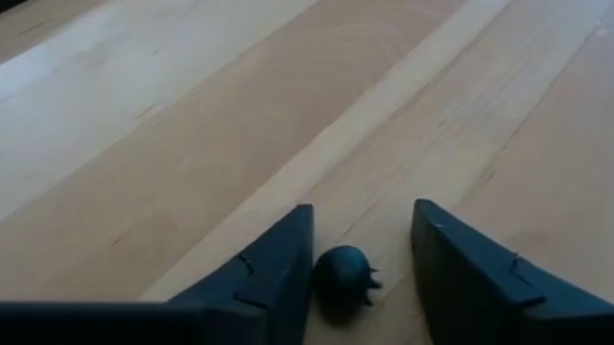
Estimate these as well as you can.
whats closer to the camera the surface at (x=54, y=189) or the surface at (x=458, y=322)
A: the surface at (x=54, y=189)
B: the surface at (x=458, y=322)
B: the surface at (x=458, y=322)
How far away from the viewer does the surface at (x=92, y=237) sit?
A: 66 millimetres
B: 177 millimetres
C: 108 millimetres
C: 108 millimetres
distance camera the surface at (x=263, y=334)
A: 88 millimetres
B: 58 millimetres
B: 58 millimetres
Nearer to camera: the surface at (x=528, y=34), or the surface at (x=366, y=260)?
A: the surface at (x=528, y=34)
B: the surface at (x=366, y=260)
B: the surface at (x=366, y=260)
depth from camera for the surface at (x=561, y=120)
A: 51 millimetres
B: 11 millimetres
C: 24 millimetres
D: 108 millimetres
D: 108 millimetres
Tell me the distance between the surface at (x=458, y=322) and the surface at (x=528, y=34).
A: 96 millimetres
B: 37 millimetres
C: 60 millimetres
A: 96 millimetres
